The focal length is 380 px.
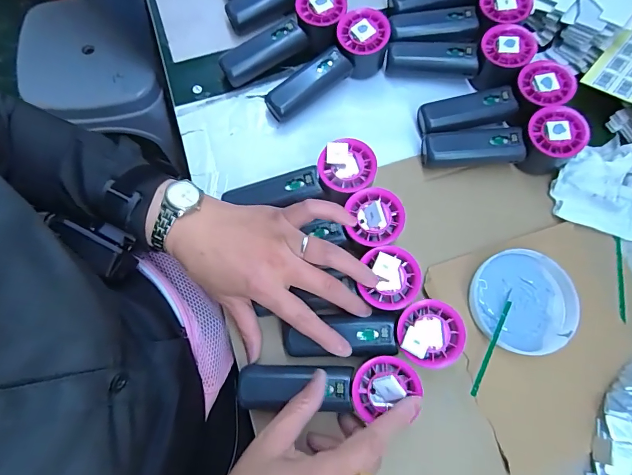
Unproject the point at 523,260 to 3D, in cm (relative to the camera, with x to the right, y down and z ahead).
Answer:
(21.2, 2.3, 38.7)

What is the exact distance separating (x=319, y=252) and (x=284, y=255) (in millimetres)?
29

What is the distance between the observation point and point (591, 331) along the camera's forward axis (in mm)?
381

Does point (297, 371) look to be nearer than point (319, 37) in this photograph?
Yes

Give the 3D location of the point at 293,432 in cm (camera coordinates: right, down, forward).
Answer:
(-1.7, 14.9, 28.9)

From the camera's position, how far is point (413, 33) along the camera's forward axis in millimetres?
449

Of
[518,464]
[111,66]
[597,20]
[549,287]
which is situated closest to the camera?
[518,464]

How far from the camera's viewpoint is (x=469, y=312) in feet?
1.234

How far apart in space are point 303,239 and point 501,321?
214 mm

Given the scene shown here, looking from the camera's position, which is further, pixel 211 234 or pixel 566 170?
pixel 566 170

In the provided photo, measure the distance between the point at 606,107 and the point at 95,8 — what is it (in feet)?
2.995

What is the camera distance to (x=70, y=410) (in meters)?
0.195

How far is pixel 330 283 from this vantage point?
319 millimetres

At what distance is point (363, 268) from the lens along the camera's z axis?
327 millimetres

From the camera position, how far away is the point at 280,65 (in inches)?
17.87

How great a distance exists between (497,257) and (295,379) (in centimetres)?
23.5

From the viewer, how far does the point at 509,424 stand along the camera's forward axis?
353mm

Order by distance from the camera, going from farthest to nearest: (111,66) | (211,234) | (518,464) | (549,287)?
(111,66), (549,287), (518,464), (211,234)

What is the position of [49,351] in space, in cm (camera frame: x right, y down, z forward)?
(-13.7, 5.8, 19.5)

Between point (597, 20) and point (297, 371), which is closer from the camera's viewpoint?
point (297, 371)

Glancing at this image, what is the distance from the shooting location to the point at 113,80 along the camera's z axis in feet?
2.503

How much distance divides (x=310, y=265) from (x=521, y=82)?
1.012 feet

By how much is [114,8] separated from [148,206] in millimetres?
679
